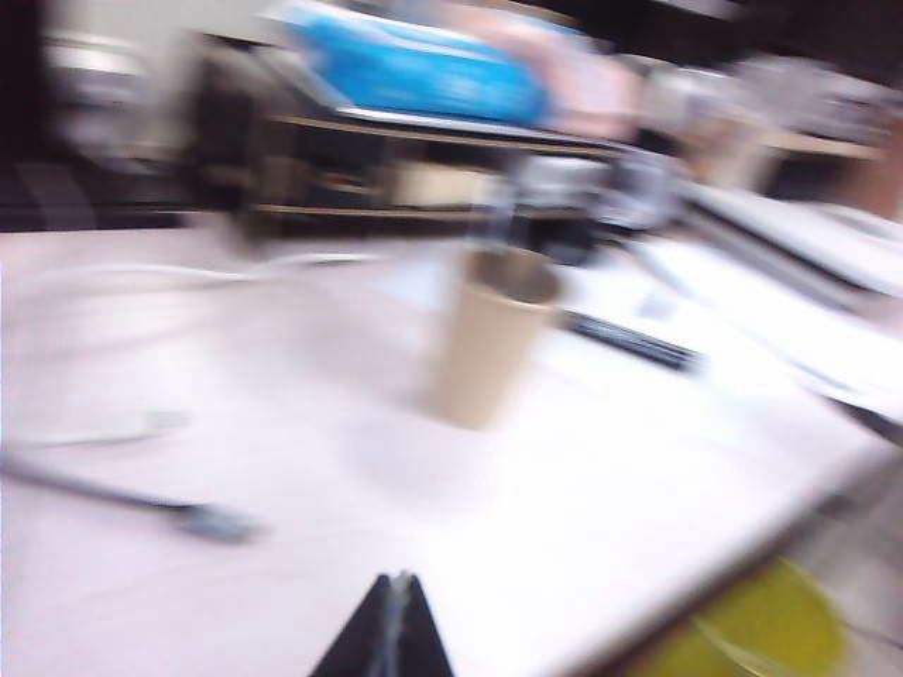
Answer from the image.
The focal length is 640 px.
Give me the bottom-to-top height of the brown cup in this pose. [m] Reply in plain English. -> The brown cup stands 0.096 m high.
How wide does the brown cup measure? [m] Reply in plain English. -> Width-wise, the brown cup comes in at 0.046 m.
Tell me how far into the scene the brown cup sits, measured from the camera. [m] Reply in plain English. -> The brown cup sits 0.369 m from the camera.
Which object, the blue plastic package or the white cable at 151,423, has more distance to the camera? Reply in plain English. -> Checking the blue plastic package against the white cable at 151,423, the farther from the camera turns out to be the blue plastic package.
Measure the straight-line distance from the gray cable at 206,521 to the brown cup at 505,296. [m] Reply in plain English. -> The distance from the gray cable at 206,521 to the brown cup at 505,296 is 0.194 m.
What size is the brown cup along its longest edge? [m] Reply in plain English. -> Taking its longest dimension, the brown cup measures about 0.104 m.
